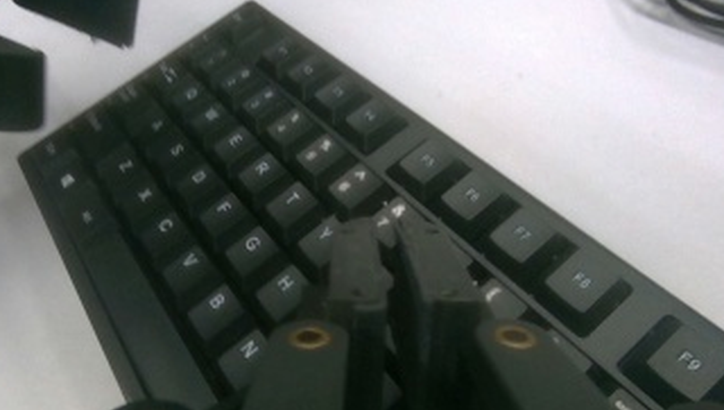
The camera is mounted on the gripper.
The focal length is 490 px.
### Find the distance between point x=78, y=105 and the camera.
About 243 millimetres from the camera.

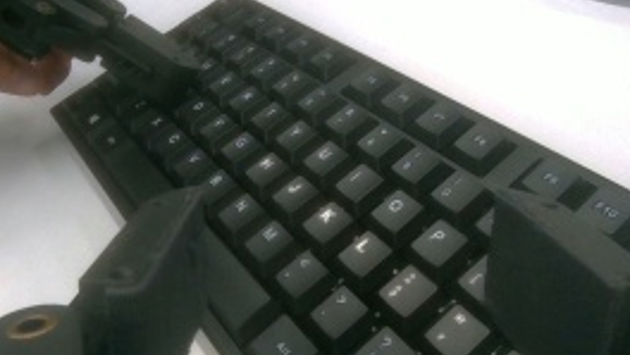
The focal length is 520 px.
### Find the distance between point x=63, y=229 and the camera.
About 234 millimetres from the camera.

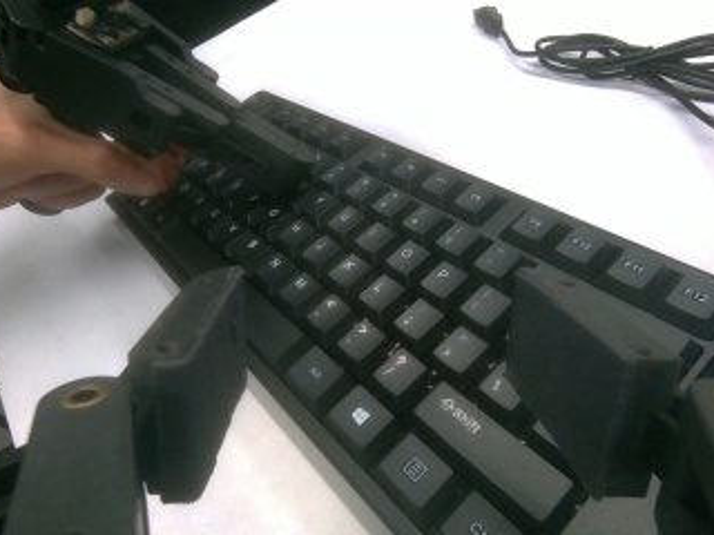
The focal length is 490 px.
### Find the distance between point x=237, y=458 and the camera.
About 176 millimetres from the camera.

